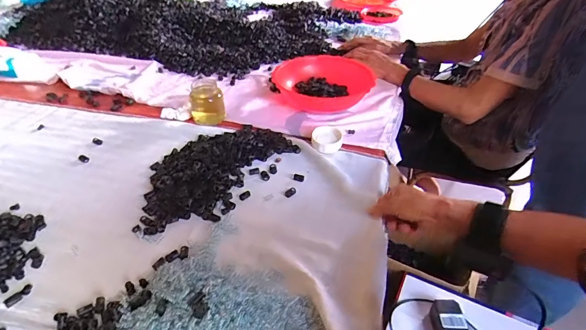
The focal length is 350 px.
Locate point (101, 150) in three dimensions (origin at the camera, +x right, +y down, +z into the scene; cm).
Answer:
(-39.6, -3.1, 71.0)

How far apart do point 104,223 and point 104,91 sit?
0.455 m

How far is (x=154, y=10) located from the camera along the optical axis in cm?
113.9

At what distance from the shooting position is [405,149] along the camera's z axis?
0.956 metres

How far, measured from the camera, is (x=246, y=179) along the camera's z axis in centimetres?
64.0

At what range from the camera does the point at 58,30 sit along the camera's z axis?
44.35 inches

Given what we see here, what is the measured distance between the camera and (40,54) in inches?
39.88

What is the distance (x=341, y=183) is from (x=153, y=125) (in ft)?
1.423

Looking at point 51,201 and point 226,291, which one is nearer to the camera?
point 226,291

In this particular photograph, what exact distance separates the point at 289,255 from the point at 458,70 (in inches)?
42.59

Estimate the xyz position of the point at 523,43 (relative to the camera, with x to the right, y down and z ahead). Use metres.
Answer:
(0.507, -0.268, 0.784)

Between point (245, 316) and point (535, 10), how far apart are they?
33.25 inches

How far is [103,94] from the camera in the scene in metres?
0.875

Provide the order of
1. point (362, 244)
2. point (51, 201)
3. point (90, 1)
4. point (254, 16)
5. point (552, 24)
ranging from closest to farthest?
point (362, 244), point (51, 201), point (552, 24), point (90, 1), point (254, 16)

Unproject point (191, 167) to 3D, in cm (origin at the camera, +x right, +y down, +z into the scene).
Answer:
(-18.5, 0.5, 63.3)

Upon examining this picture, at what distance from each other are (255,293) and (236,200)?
0.189 m

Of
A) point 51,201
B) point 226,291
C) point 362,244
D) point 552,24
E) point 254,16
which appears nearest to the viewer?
point 226,291

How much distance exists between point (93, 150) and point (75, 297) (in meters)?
0.349

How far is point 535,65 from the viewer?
765mm

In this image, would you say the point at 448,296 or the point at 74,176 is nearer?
the point at 74,176

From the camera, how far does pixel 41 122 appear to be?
2.570 feet

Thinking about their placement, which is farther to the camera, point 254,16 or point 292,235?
point 254,16

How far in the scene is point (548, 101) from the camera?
86.8cm
